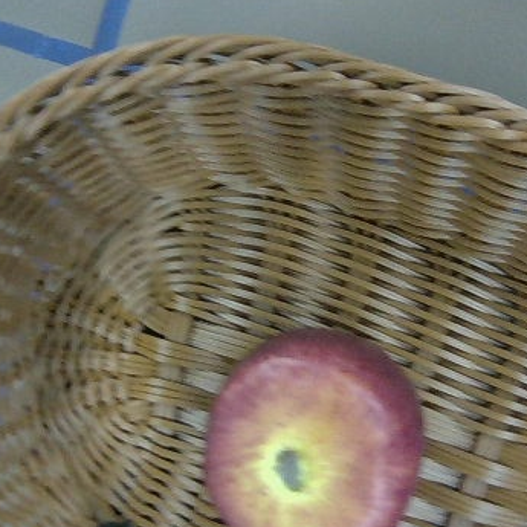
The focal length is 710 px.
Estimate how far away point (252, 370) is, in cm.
23.8
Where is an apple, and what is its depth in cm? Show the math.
Location: (315, 422)
Endpoints: (206, 449), (422, 449)
Size in the image = 422 − 206 = 216 px
Real size ≈ 7.2 cm
Depth = focal length × real size / size in the image = 710 × 7.2 / 216 = 23.7 cm
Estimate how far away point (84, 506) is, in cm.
28.7
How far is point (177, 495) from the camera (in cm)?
28.7
